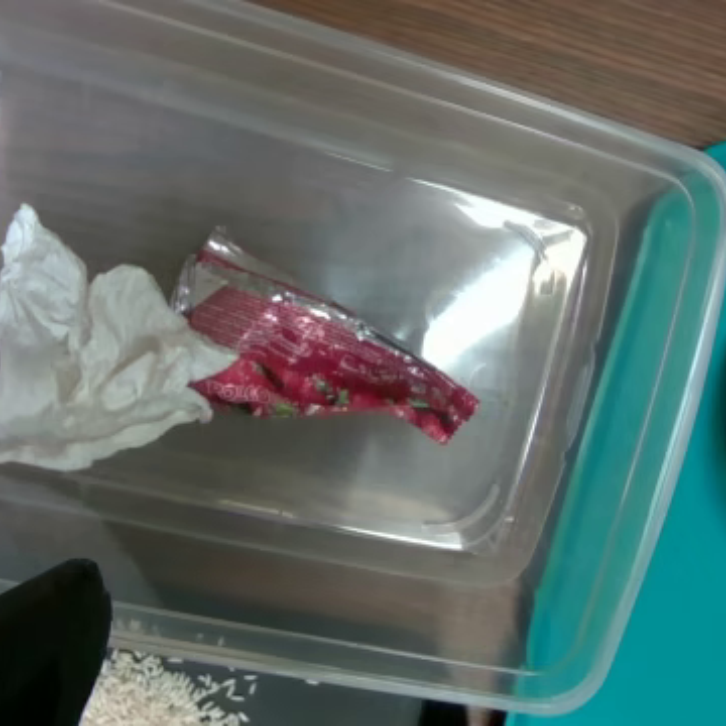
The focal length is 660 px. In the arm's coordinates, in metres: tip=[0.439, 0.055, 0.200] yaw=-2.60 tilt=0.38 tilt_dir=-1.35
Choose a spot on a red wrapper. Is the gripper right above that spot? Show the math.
Red wrapper: at (321, 366)
Going straight down, the gripper lands at: (367, 409)
Offset right in the picture ~ -0.018 m
Offset up in the picture ~ 0.018 m
Picture right, in the arm's axes = (cos(yaw), sin(yaw)) = (cos(-2.60), sin(-2.60)) = (-0.857, -0.516)
Picture up, in the arm's axes = (-sin(yaw), cos(yaw)) = (0.516, -0.857)
Move = offset right * picture right + offset up * picture up = -0.018 * (-0.857, -0.516) + 0.018 * (0.516, -0.857) = (0.025, -0.006) m
Target = tip + move = (0.439, 0.055) + (0.025, -0.006) = (0.464, 0.049) m
Distance to move = sqrt(0.025**2 + (-0.006)**2) = 0.026 m
Lined up (within 0.02 m)? 0.026 >= 0.02, so no
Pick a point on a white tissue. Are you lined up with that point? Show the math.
White tissue: at (105, 355)
Going straight down, the gripper lands at: (367, 409)
Offset right in the picture ~ -0.097 m
Offset up in the picture ~ 0.022 m
Picture right, in the arm's axes = (cos(yaw), sin(yaw)) = (cos(-2.60), sin(-2.60)) = (-0.857, -0.516)
Picture up, in the arm's axes = (-sin(yaw), cos(yaw)) = (0.516, -0.857)
Move = offset right * picture right + offset up * picture up = -0.097 * (-0.857, -0.516) + 0.022 * (0.516, -0.857) = (0.094, 0.031) m
Target = tip + move = (0.439, 0.055) + (0.094, 0.031) = (0.533, 0.086) m
Distance to move = sqrt(0.094**2 + 0.031**2) = 0.099 m
Lined up (within 0.02 m)? 0.099 >= 0.02, so no
